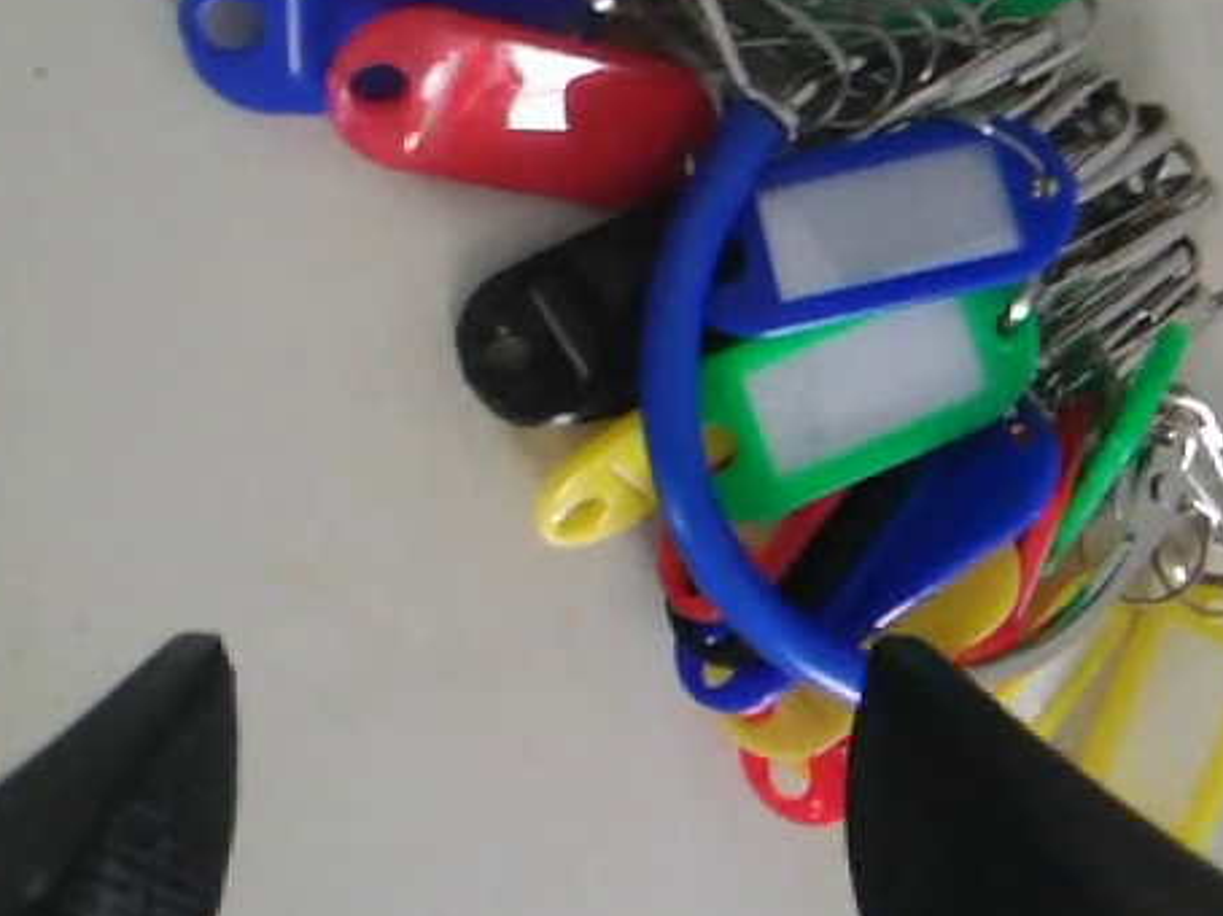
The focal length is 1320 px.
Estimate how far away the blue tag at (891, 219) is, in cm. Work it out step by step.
True span ≈ 4.3 cm
Opposite edges: (726, 254), (1074, 181)
Span in the image = √((1074 - 726)² + (254 - 181)²) = 356 px
Depth = focal length × true span / span in the image = 1320 × 4.3 / 356 = 15.9 cm
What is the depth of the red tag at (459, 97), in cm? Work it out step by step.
True span ≈ 4.5 cm
Opposite edges: (333, 69), (693, 150)
Span in the image = √((693 - 333)² + (150 - 69)²) = 369 px
Depth = focal length × true span / span in the image = 1320 × 4.5 / 369 = 16.1 cm
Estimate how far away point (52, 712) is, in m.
0.167
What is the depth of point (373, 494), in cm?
17.2
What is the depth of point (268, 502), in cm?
16.8
